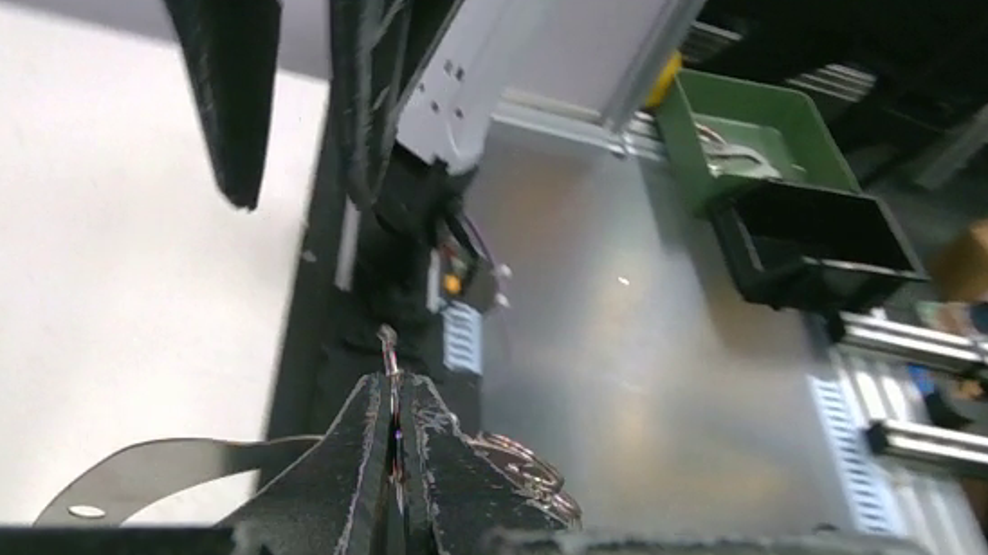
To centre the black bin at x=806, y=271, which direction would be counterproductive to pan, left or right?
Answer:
Left
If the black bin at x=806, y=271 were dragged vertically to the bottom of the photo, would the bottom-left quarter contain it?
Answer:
No
